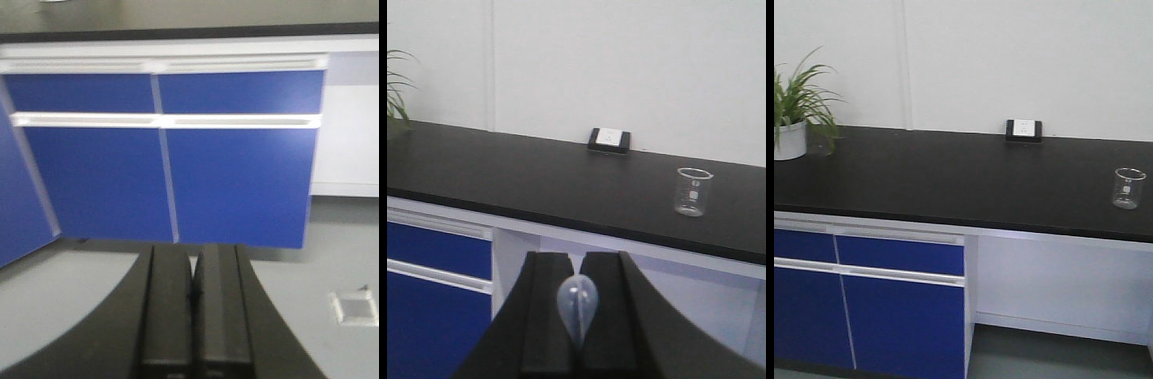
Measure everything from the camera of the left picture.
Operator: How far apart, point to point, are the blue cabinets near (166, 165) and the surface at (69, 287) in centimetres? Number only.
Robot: 51.1
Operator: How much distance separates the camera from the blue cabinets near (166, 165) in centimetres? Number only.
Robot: 97.5
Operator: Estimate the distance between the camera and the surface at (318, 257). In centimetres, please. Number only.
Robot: 125.8
